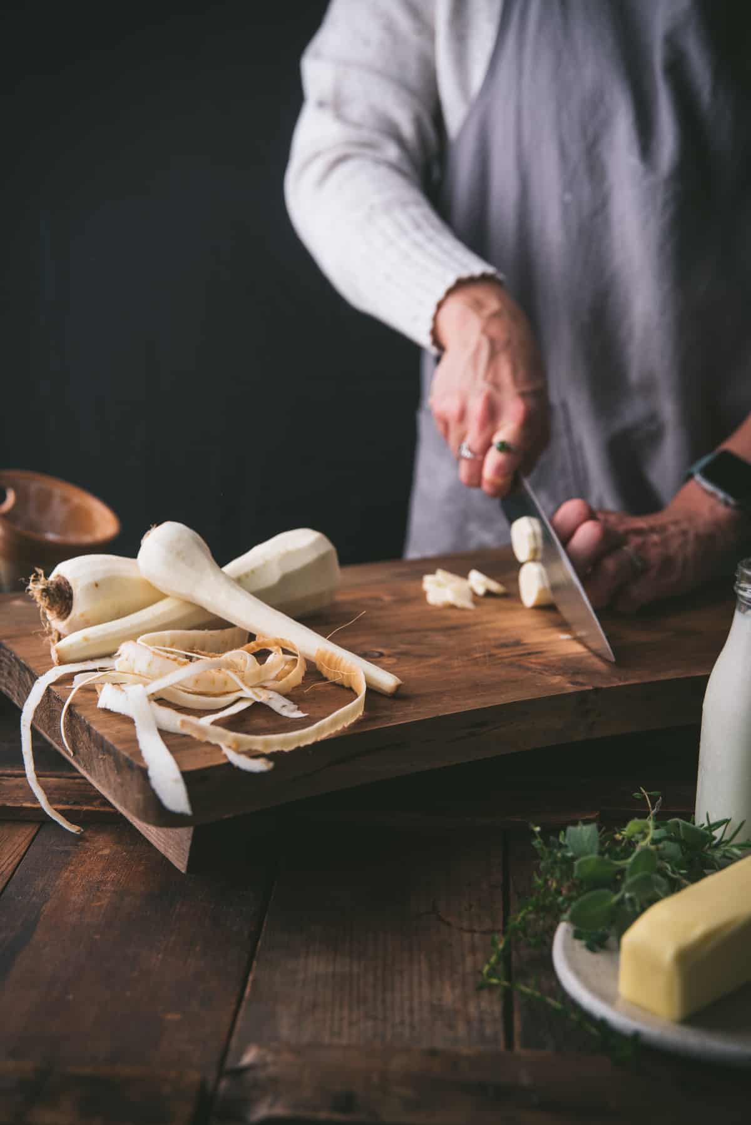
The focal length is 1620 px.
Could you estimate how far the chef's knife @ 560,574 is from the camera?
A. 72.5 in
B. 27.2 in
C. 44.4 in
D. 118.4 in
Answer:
C
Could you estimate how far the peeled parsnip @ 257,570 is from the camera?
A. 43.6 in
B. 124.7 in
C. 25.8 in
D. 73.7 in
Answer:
A
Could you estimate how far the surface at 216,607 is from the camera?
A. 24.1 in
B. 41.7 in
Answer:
B
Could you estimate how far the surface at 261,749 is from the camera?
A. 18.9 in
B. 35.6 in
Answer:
B
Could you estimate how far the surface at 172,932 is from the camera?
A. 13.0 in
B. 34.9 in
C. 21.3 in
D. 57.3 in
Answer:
B
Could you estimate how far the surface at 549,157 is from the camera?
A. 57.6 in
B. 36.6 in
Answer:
A
